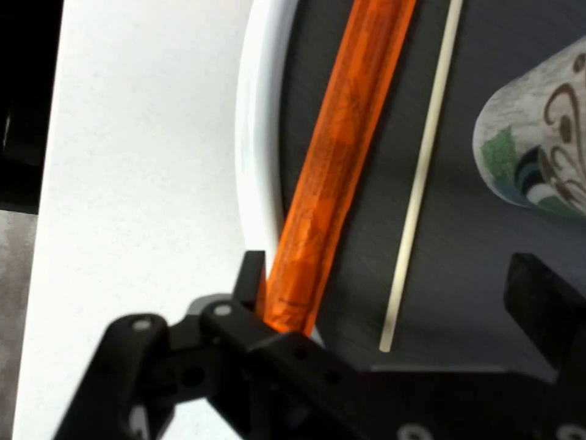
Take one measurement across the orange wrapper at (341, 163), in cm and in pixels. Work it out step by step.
Physical span ≈ 2.6 cm
Endpoints: (306, 152), (363, 170)
Span in the image = √((363 − 306)² + (170 − 152)²) = 60 px
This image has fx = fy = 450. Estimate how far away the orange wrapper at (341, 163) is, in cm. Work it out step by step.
Distance from the camera = focal length × physical span ÷ span in the image = 450 × 2.6 ÷ 60 = 19.5 cm
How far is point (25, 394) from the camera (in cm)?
21.1
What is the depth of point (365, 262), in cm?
20.4
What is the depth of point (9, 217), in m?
0.995
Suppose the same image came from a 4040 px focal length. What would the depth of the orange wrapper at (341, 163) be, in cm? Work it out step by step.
Distance from the camera = focal length × physical span ÷ span in the image = 4040 × 2.6 ÷ 60 = 175.1 cm
